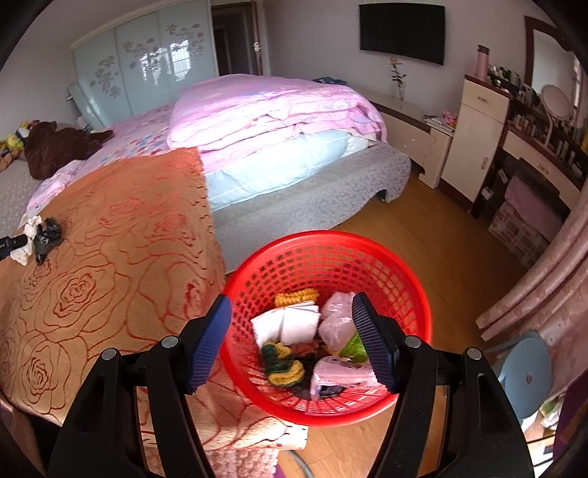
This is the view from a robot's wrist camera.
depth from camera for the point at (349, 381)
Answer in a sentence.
The point at (349, 381) has a depth from the camera of 20.1 cm.
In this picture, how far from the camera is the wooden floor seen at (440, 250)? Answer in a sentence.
The estimated depth of the wooden floor seen at (440, 250) from the camera is 91.3 cm.
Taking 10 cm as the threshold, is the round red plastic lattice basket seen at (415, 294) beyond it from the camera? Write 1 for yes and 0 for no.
1
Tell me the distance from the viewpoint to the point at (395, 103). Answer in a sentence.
The camera depth at the point at (395, 103) is 141.0 cm.
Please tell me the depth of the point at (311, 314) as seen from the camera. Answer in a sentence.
Along the camera's viewing axis, the point at (311, 314) is 27.7 cm out.
